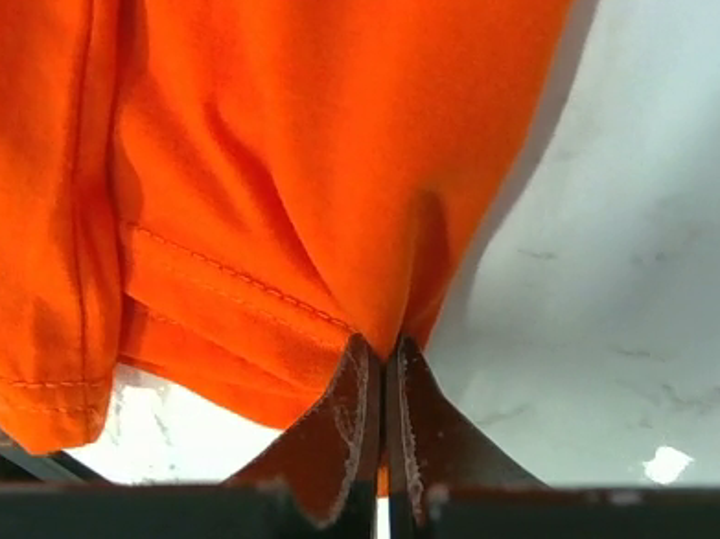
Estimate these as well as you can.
The point at (x=371, y=411) is at a depth of 10.3 centimetres.
Looking through the camera, the point at (x=343, y=361) is about 12.8 centimetres away.
Along the camera's viewing axis, the point at (x=695, y=56) is 11.4 centimetres out.
